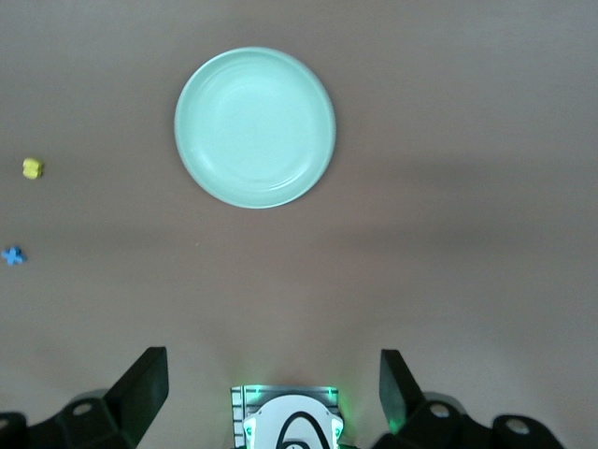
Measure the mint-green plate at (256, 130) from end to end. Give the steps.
Real span ~ 19.9 cm
Edge pixels: (255, 48), (255, 208)
Span in the image = 208 - 48 = 160 px
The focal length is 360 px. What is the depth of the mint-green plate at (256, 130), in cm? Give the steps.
Distance from the camera = focal length * real span / span in the image = 360 * 19.9 / 160 = 44.8 cm
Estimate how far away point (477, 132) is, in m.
0.482
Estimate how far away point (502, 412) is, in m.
0.689
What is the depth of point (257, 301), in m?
0.584
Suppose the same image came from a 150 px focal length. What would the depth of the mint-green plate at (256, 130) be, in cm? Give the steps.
Distance from the camera = focal length * real span / span in the image = 150 * 19.9 / 160 = 18.7 cm
